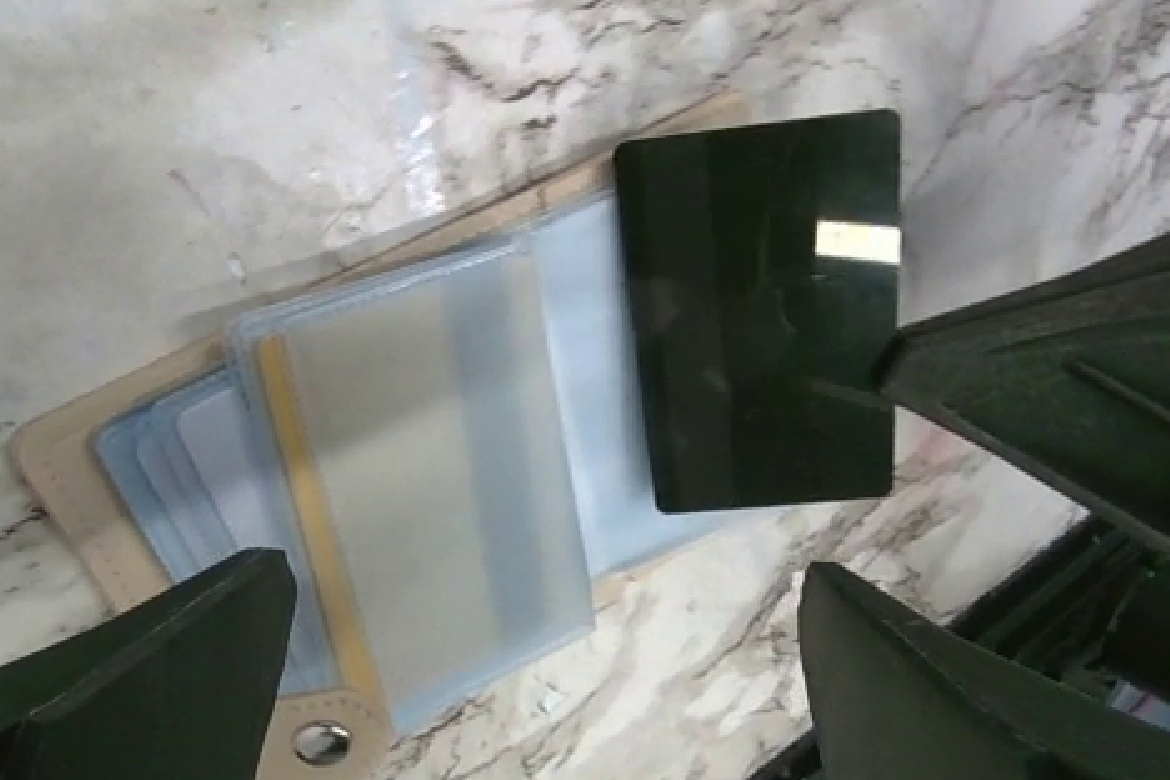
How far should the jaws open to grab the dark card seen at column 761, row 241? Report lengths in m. 0.052
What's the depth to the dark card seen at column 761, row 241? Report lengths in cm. 19.3
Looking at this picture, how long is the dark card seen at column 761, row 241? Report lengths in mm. 80
